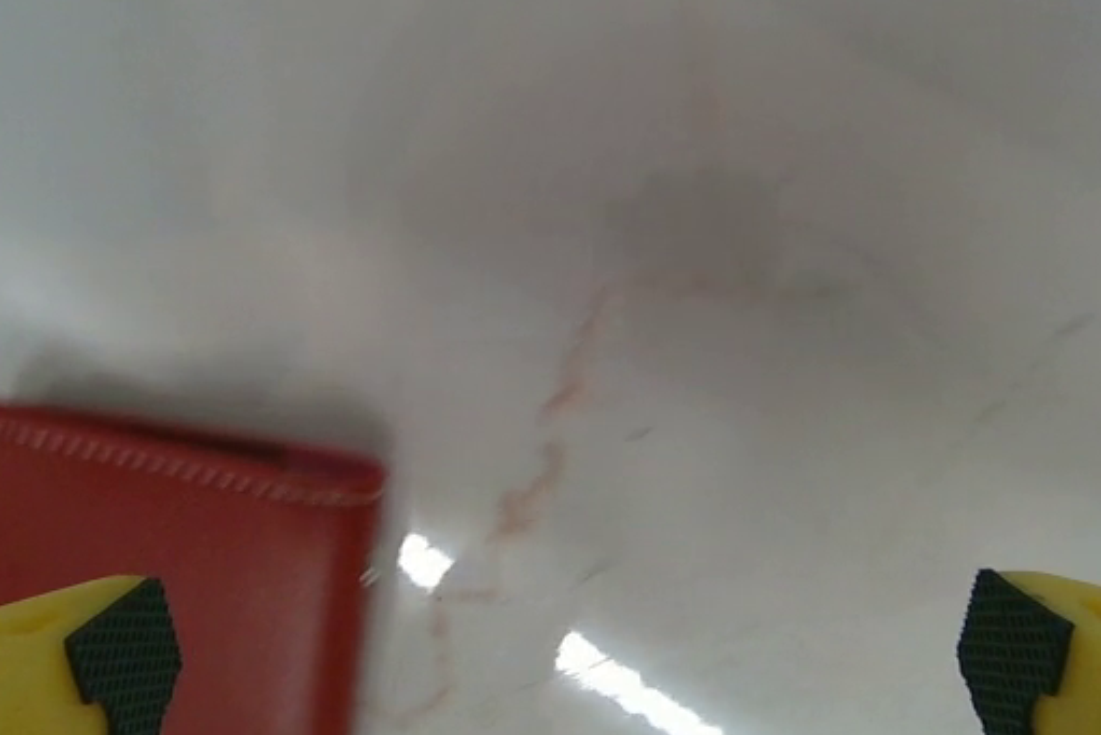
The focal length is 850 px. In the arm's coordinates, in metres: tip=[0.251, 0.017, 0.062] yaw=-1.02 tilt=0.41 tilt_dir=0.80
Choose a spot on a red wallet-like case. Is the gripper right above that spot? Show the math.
Red wallet-like case: at (235, 621)
Going straight down, the gripper lands at: (598, 500)
Gap right in the image ≈ -0.058 m
Gap up in the image ≈ -0.018 m
Image right, in the arm's axes = (cos(yaw), sin(yaw)) = (cos(-1.02), sin(-1.02)) = (0.523, -0.852)
Image up, in the arm's axes = (-sin(yaw), cos(yaw)) = (0.852, 0.523)
Move = gap right × image right + gap up × image up = -0.058 × (0.523, -0.852) + (-0.018) × (0.852, 0.523) = (-0.046, 0.040) m
Target = tip + move = (0.251, 0.017) + (-0.046, 0.040) = (0.205, 0.057) m
Length of the move = √((-0.046)² + 0.040²) = 0.061 m
Lined up (within 0.02 m)? 0.061 ≥ 0.02, so no
